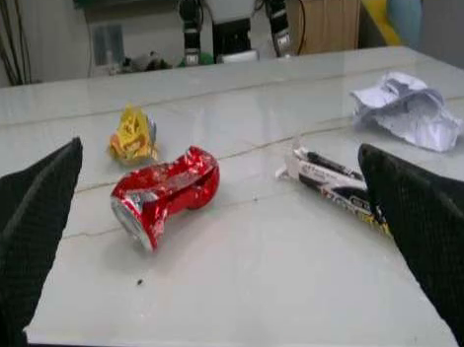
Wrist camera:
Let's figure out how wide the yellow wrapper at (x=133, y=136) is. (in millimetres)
64 millimetres.
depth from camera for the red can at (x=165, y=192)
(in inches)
12.4 inches.
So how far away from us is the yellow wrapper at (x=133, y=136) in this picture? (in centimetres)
48.9 centimetres.
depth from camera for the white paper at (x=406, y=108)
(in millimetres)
430 millimetres.
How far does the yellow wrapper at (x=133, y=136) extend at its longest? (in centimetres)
9.4 centimetres.
